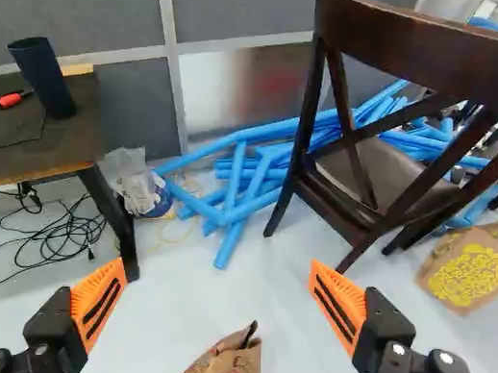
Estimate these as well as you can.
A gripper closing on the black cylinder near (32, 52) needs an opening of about 75 millimeters.
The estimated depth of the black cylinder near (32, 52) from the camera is 496 millimeters.
